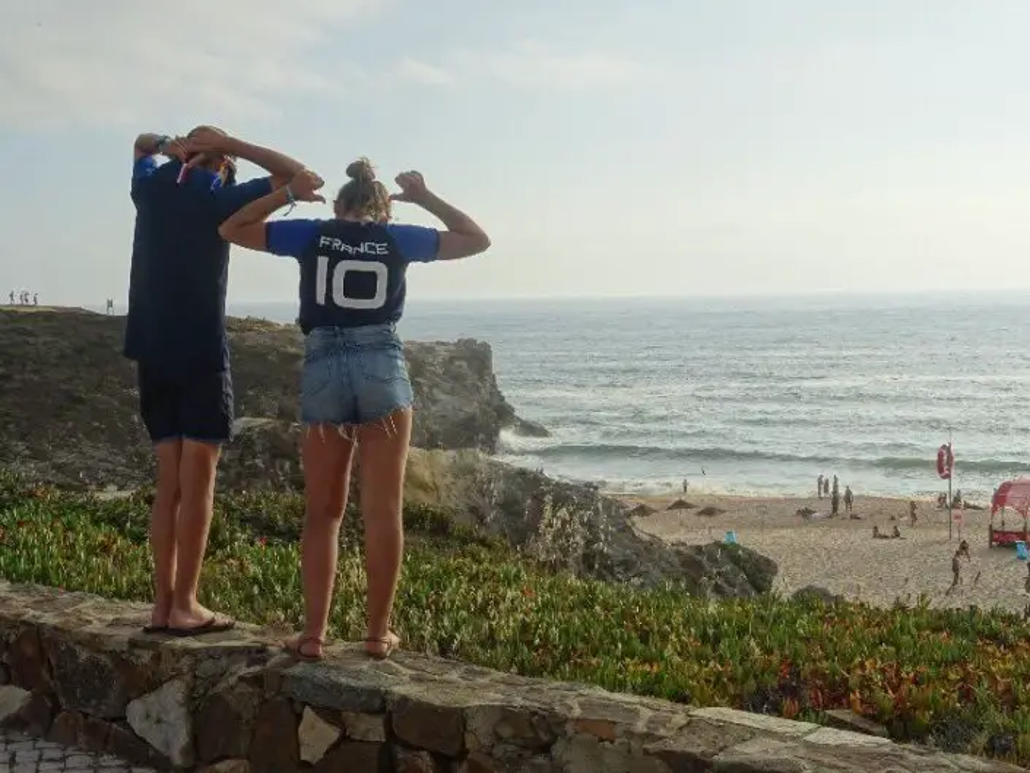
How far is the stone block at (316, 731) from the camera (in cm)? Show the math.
Edge pixels: (327, 721), (300, 759)
Actual size ~ 18.6 cm
Size in the image = sqrt((327 - 300)**2 + (759 - 721)**2) = 47 px
Focal length ~ 1120 px
Depth = focal length * actual size / size in the image = 1120 * 18.6 / 47 = 443.2 cm
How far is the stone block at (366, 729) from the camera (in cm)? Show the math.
Edge pixels: (344, 725), (385, 728)
Actual size ~ 16.1 cm
Size in the image = sqrt((385 - 344)**2 + (728 - 725)**2) = 41 px
Depth = focal length * actual size / size in the image = 1120 * 16.1 / 41 = 439.8 cm
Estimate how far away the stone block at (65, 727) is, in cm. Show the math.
Edge pixels: (49, 727), (81, 735)
Actual size ~ 15.6 cm
Size in the image = sqrt((81 - 49)**2 + (735 - 727)**2) = 33 px
Depth = focal length * actual size / size in the image = 1120 * 15.6 / 33 = 529.5 cm
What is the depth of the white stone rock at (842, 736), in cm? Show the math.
Edge pixels: (805, 736), (892, 744)
Actual size ~ 29.5 cm
Size in the image = sqrt((892 - 805)**2 + (744 - 736)**2) = 87 px
Depth = focal length * actual size / size in the image = 1120 * 29.5 / 87 = 379.8 cm
